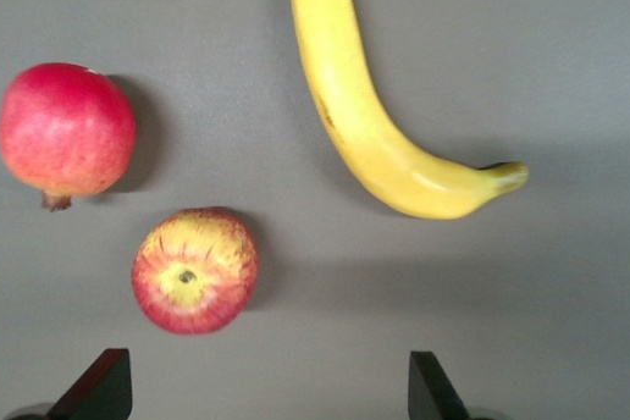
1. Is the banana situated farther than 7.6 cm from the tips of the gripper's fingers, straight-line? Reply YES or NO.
YES.
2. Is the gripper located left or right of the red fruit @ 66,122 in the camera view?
Right.
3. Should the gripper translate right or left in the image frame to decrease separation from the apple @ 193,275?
Left.
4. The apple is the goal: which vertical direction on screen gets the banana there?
Down.
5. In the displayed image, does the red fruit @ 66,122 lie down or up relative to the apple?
Up.
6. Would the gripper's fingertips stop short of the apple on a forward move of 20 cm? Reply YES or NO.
NO.
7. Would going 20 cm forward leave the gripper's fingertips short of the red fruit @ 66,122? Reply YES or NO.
NO.
